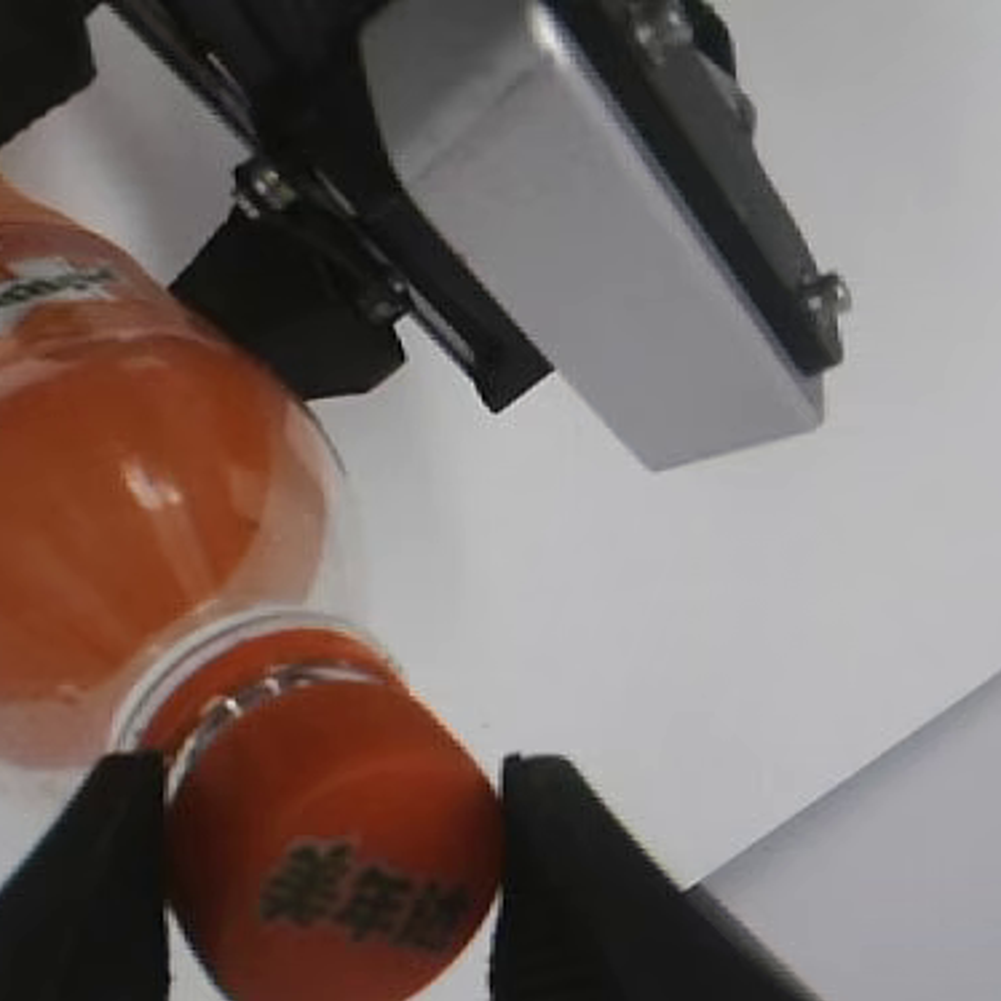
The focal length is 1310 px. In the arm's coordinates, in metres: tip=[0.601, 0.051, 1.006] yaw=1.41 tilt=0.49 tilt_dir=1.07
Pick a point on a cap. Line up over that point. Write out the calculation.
Cap: at (333, 863)
Going straight down, the gripper lands at: (338, 869)
Offset right in the image ≈ -0.005 m
Offset up in the image ≈ 0.012 m
Image right, in the arm's axes = (cos(yaw), sin(yaw)) = (cos(1.41), sin(1.41)) = (0.160, 0.987)
Image up, in the arm's axes = (-sin(yaw), cos(yaw)) = (-0.987, 0.160)
Move = offset right * image right + offset up * image up = -0.005 * (0.160, 0.987) + 0.012 * (-0.987, 0.160) = (-0.013, -0.003) m
Goal = tip + move = (0.601, 0.051) + (-0.013, -0.003) = (0.588, 0.048) m
Length of the move = sqrt((-0.013)^2 + (-0.003)^2) = 0.013 m
Lined up to begin with (within 0.02 m)? 0.013 < 0.02, so yes
